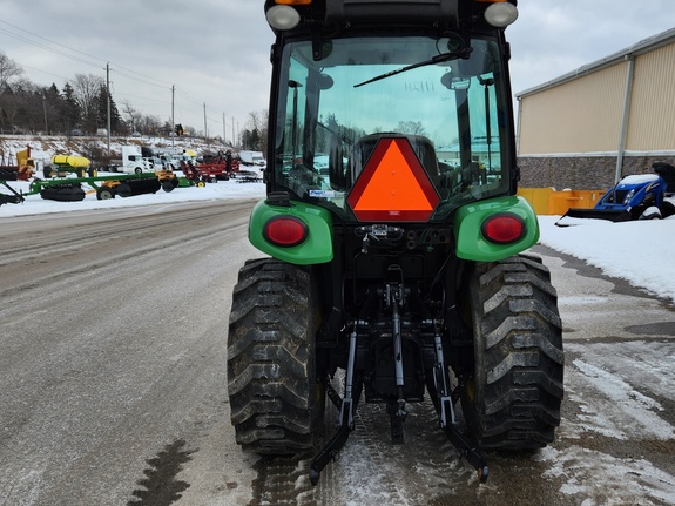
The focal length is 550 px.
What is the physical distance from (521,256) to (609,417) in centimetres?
128

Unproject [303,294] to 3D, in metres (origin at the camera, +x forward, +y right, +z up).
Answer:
(2.70, -0.16, -0.20)

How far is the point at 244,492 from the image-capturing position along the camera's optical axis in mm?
2589

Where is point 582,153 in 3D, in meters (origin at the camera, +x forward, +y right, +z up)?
(23.34, 10.69, 4.34)

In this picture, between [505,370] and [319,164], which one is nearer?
[505,370]

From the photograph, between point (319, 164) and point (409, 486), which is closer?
point (409, 486)

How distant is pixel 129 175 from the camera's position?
27.7 m

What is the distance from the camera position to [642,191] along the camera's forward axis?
41.6 feet

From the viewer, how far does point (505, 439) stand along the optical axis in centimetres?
264

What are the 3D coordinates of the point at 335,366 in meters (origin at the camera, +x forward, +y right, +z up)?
(3.02, -0.01, -0.63)

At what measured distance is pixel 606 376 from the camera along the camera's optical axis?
3971 mm

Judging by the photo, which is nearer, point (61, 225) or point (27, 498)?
point (27, 498)

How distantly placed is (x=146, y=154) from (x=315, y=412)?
65.0 m

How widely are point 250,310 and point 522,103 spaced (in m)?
33.0

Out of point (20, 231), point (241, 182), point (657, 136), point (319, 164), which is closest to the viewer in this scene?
point (319, 164)

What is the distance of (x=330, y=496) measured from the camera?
98.6 inches

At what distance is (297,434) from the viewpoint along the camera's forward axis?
2653 mm

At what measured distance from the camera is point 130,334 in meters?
5.33

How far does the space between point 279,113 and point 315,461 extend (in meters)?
1.76

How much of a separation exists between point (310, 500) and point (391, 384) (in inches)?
25.9

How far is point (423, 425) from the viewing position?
3178 millimetres

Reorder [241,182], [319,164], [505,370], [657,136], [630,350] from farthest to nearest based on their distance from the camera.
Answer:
[241,182], [657,136], [630,350], [319,164], [505,370]

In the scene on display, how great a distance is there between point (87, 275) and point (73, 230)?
643 cm
